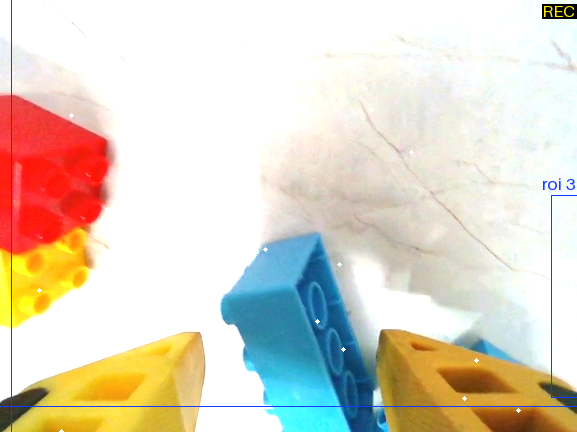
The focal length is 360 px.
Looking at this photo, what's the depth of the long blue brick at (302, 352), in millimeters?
about 86 mm
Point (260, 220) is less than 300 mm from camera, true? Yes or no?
yes
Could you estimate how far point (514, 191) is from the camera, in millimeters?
about 89 mm
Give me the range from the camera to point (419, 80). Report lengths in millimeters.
about 86 mm
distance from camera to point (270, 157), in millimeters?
about 104 mm
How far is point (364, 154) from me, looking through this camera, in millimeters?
about 96 mm
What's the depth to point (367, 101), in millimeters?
about 91 mm
